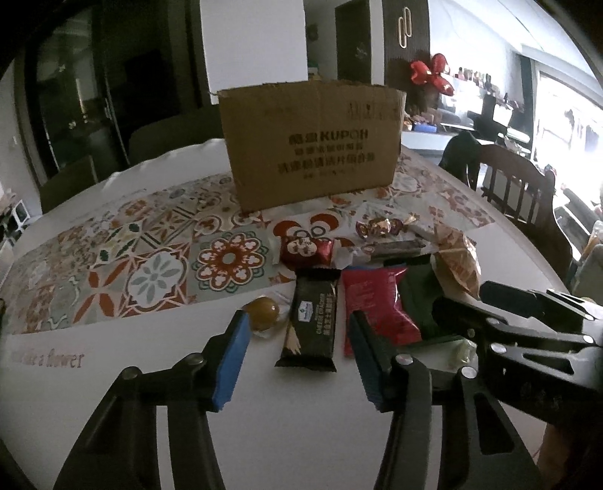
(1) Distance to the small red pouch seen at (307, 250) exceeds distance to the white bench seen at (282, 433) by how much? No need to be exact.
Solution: Close to 0.09 meters.
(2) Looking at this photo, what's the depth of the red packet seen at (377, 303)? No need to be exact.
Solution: Approximately 0.16 meters.
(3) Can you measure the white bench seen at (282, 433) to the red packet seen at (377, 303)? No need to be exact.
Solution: Around 0.11 meters.
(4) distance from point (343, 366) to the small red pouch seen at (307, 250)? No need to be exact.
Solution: My estimate is 0.10 meters.
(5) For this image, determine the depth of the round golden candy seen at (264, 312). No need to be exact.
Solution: 0.17 meters, roughly.
